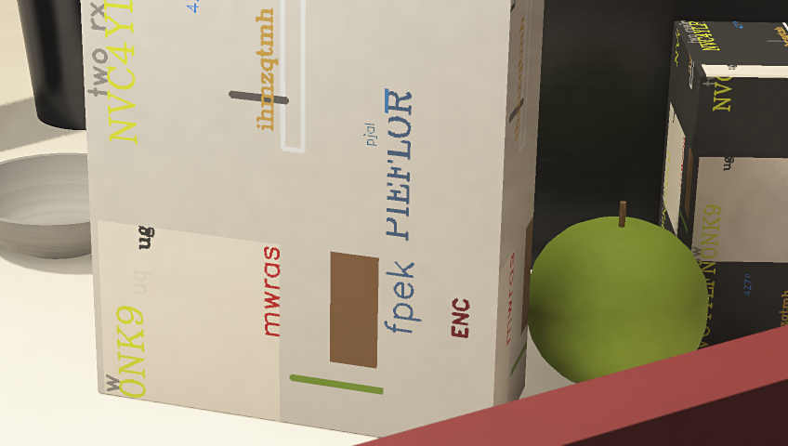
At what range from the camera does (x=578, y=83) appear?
849 millimetres

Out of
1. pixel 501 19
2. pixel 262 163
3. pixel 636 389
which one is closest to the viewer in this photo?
pixel 636 389

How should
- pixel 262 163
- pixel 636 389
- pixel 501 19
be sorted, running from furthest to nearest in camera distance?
pixel 262 163 > pixel 501 19 > pixel 636 389

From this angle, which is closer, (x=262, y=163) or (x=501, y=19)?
(x=501, y=19)

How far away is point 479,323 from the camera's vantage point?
27.75 inches

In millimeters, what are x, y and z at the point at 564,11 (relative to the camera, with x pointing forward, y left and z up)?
(837, -74, 92)

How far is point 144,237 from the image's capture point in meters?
0.731

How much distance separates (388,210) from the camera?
698 mm

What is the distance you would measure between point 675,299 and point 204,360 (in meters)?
0.182

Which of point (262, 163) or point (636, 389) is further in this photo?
point (262, 163)

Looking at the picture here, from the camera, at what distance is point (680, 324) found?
0.743 meters

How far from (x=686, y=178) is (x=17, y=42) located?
54.0 cm

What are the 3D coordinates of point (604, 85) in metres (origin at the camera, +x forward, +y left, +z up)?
(0.849, -0.092, 0.061)

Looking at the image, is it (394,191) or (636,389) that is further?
(394,191)

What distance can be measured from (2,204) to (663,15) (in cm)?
32.3

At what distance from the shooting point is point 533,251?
881 mm

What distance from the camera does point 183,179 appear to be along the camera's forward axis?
0.718m

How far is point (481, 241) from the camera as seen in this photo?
692mm

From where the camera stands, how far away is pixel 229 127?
704mm

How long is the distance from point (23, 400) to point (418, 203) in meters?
0.183

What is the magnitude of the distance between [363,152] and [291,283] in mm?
62

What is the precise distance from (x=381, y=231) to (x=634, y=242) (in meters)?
0.108

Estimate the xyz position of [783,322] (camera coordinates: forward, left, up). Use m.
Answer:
(0.803, -0.162, -0.041)
